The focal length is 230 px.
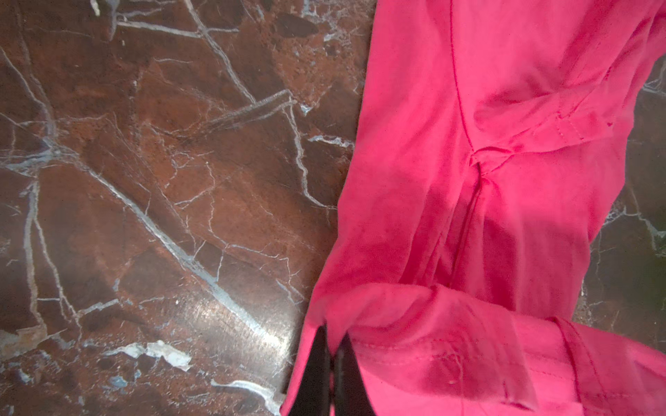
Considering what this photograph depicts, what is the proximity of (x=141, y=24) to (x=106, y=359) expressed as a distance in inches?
8.24

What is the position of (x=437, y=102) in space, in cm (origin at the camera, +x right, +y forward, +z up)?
(7.3, 16.2, 6.7)

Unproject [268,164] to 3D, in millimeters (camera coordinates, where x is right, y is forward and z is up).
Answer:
(-44, 163, 28)

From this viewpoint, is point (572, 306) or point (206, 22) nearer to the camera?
point (206, 22)

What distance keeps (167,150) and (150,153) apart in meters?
0.011

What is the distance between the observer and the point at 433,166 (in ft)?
0.535

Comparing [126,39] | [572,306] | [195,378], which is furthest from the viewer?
[572,306]

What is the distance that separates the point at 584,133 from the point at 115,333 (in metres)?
0.340

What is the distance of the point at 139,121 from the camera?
151mm

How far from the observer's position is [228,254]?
0.540ft

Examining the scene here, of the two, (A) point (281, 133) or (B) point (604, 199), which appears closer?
(A) point (281, 133)

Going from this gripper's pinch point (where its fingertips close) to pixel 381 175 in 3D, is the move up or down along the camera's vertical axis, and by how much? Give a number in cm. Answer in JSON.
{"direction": "up", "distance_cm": 7.1}

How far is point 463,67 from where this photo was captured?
161 mm

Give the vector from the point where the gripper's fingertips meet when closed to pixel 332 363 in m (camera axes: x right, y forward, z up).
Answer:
(0.001, -0.021, 0.005)

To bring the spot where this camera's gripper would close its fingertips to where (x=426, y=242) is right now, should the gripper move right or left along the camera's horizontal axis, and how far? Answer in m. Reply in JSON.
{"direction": "right", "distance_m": 0.068}

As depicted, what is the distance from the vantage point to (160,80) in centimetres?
15.1

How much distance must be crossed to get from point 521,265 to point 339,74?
0.190m

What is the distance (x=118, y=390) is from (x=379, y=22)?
0.300 m

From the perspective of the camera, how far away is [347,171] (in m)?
0.170

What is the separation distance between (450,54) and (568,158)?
0.385 ft

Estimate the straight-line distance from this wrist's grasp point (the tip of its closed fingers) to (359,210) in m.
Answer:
0.082

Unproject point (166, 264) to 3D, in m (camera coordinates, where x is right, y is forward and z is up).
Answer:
(-0.114, 0.160, -0.037)

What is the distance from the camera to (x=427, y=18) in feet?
0.517

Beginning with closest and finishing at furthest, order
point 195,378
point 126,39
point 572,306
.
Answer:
point 126,39 < point 195,378 < point 572,306

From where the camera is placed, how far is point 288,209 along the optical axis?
6.59 inches

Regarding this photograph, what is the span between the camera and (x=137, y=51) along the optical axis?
0.148 meters
